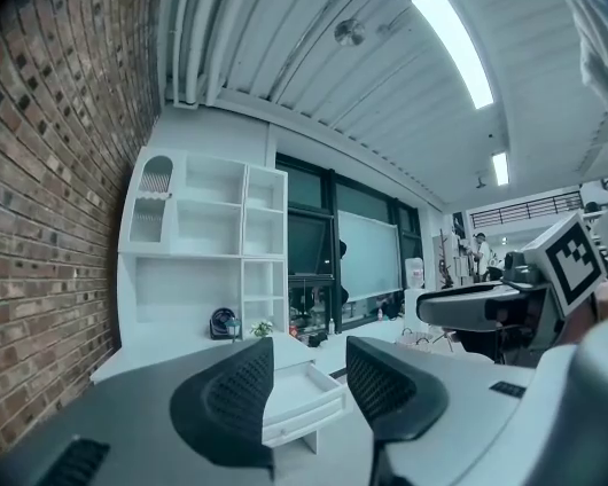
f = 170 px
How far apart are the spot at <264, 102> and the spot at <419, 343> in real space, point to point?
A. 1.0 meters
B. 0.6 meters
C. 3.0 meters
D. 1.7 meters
C. 3.0 meters
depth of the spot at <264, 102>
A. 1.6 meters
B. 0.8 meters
A. 1.6 meters
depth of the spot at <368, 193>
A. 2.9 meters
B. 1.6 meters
A. 2.9 meters
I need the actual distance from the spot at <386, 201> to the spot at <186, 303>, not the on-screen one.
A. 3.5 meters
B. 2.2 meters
A. 3.5 meters
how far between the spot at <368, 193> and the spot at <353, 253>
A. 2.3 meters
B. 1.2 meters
B. 1.2 meters
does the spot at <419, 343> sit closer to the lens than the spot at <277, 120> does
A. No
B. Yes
B. Yes
